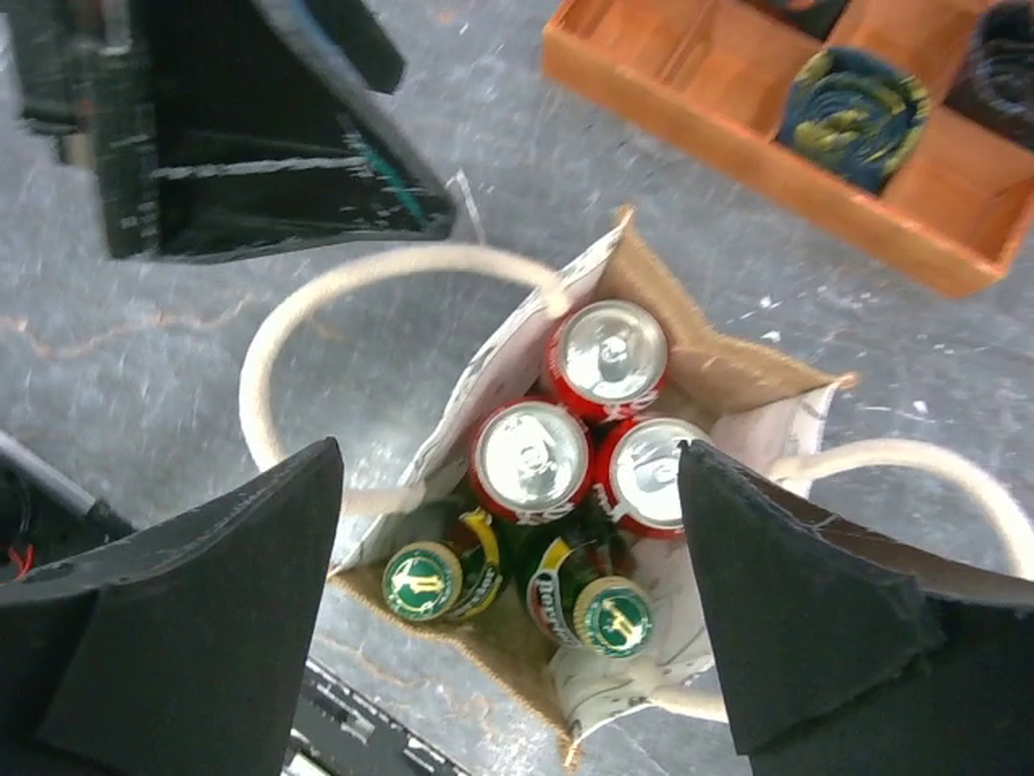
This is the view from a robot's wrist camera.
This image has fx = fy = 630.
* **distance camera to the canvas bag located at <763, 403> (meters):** 0.33
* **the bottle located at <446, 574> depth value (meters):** 0.23
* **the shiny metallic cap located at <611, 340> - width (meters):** 0.05
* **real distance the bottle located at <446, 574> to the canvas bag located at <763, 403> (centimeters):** 19
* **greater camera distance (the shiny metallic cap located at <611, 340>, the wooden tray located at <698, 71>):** wooden tray
